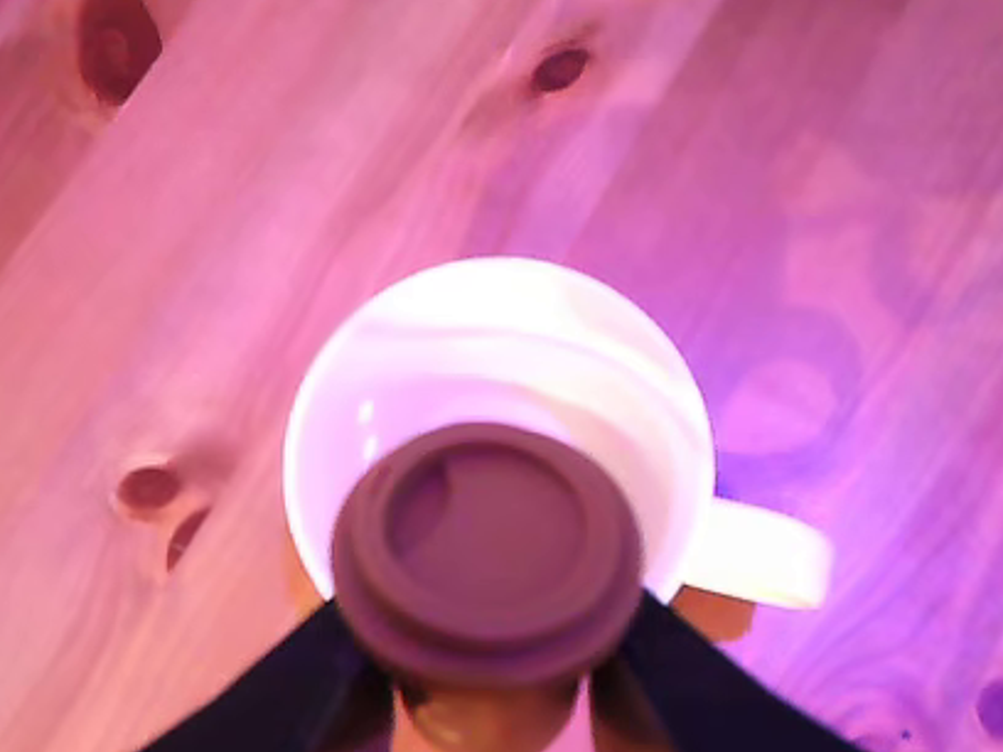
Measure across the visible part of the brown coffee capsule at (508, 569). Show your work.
True size ≈ 2.5 cm
Edge pixels: (381, 662), (618, 491)
Size in pixels = √((618 − 381)² + (662 − 491)²) = 292 px
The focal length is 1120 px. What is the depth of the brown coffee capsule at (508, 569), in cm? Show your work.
Depth = focal length × true size / size in pixels = 1120 × 2.5 / 292 = 9.6 cm
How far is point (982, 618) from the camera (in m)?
0.265
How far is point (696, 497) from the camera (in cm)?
21.0
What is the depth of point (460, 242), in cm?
30.8
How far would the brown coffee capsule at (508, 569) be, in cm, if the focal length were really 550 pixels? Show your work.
Depth = focal length × true size / size in pixels = 550 × 2.5 / 292 = 4.7 cm
